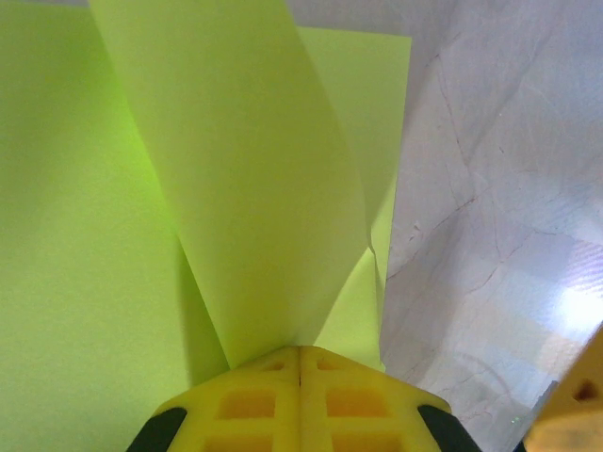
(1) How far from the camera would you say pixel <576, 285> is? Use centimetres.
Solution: Roughly 31.0 cm.
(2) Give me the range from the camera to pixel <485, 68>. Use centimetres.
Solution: Roughly 11.3 cm.
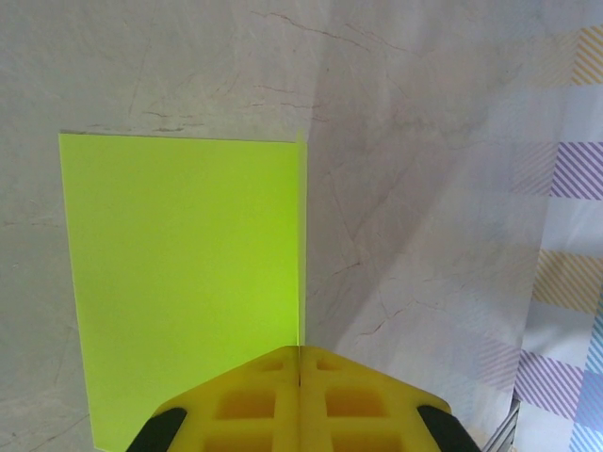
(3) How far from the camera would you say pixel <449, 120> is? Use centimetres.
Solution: Roughly 26.0 cm.
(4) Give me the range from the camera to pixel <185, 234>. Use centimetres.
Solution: Roughly 11.9 cm.
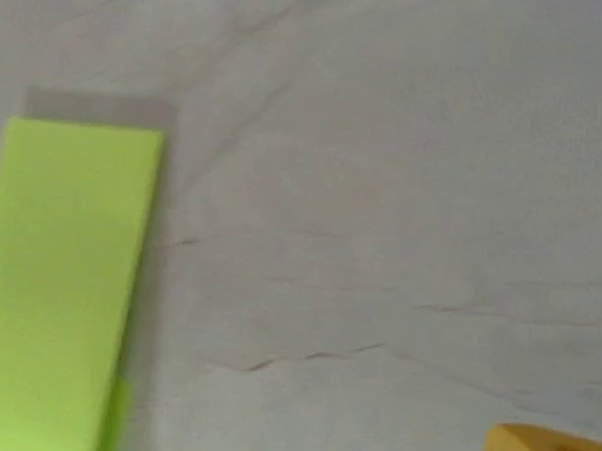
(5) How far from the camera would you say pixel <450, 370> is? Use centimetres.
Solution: Roughly 21.2 cm.
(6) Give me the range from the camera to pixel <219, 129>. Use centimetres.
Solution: Roughly 25.5 cm.
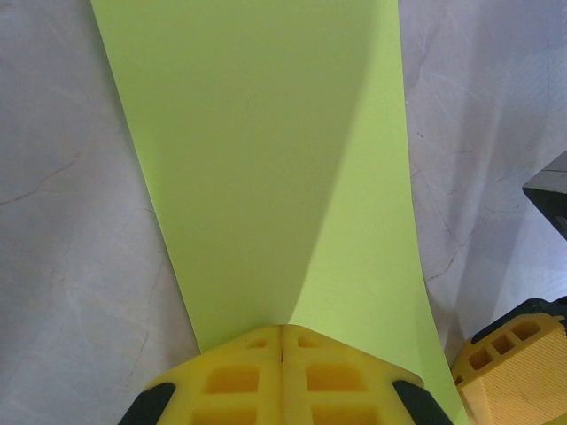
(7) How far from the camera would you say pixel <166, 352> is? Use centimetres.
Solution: Roughly 7.6 cm.
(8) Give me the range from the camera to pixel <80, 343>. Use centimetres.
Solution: Roughly 6.5 cm.
